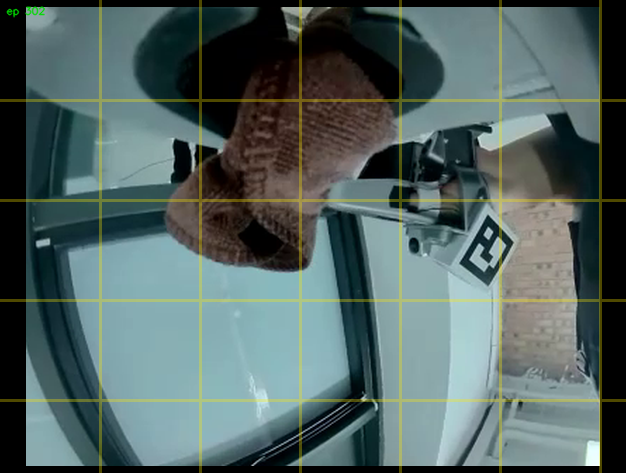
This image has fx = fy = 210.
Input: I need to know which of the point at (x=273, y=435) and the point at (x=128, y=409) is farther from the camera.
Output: The point at (x=273, y=435).
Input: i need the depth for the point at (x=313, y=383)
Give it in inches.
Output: 26.4 inches.
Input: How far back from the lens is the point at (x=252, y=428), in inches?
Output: 20.1 inches.
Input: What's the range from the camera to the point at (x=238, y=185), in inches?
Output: 2.6 inches.
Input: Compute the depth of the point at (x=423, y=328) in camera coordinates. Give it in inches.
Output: 24.6 inches.
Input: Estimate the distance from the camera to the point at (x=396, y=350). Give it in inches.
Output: 27.5 inches.
